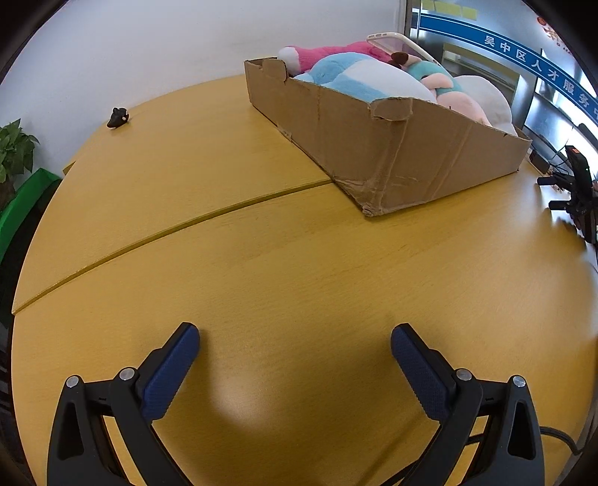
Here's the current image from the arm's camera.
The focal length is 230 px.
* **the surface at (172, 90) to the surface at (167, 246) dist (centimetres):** 81
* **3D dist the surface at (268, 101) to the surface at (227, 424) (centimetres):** 31
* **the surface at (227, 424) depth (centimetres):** 9
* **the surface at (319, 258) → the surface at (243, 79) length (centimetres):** 73
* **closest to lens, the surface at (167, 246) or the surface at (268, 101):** surface at (167, 246)
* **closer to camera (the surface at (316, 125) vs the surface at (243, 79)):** surface at (316, 125)
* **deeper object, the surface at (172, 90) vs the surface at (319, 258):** surface at (172, 90)
